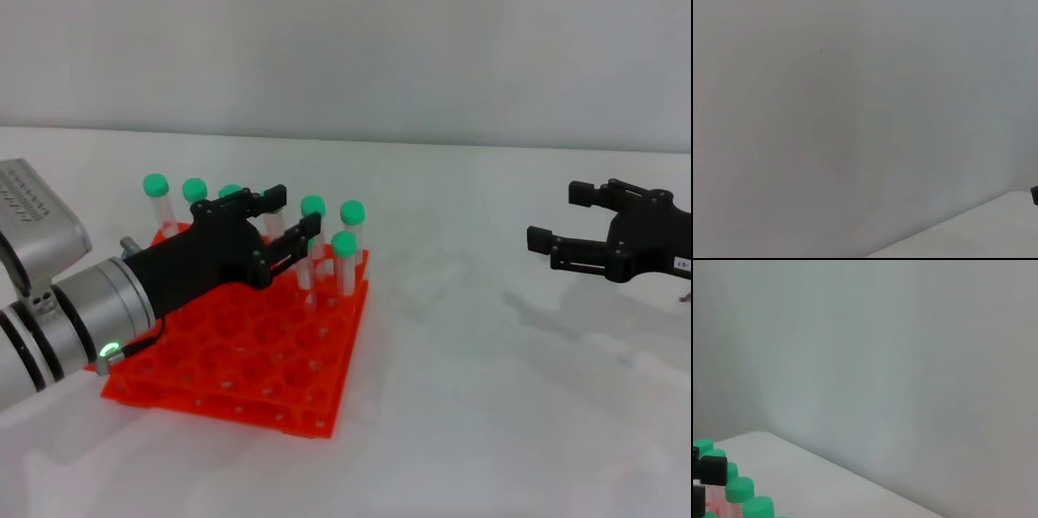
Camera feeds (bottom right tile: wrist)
range to the green caps located at (740, 488)	380 millimeters.
the green caps located at (740, 488) aperture needed	20 millimeters.
